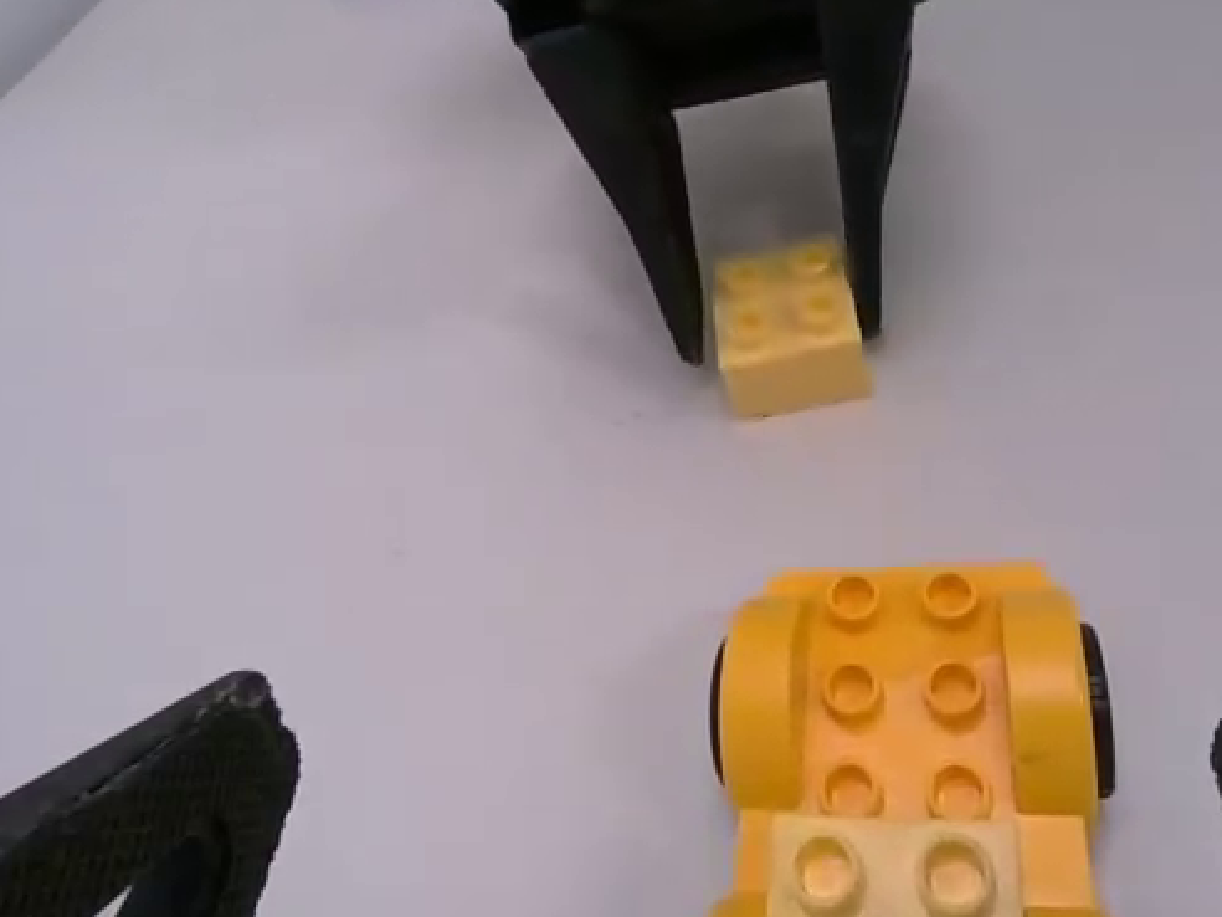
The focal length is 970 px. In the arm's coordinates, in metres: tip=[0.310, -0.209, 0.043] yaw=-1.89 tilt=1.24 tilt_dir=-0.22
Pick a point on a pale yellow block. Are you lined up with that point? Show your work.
Pale yellow block: pixel (892, 898)
Spot straight below the gripper: (839, 863)
Offset right in the image ≈ 0.006 m
Offset up in the image ≈ -0.003 m
Image right, in the arm's axes = (cos(yaw), sin(yaw)) = (cos(-1.89), sin(-1.89)) = (-0.314, -0.949)
Image up, in the arm's axes = (-sin(yaw), cos(yaw)) = (0.949, -0.314)
Move = offset right * image right + offset up * image up = 0.006 * (-0.314, -0.949) + (-0.003) * (0.949, -0.314) = (-0.005, -0.005) m
Target = tip + move = (0.310, -0.209) + (-0.005, -0.005) = (0.305, -0.214) m
Distance to move = sqrt((-0.005)^2 + (-0.005)^2) = 0.007 m
Lined up (within 0.02 m)? 0.007 < 0.02, so yes
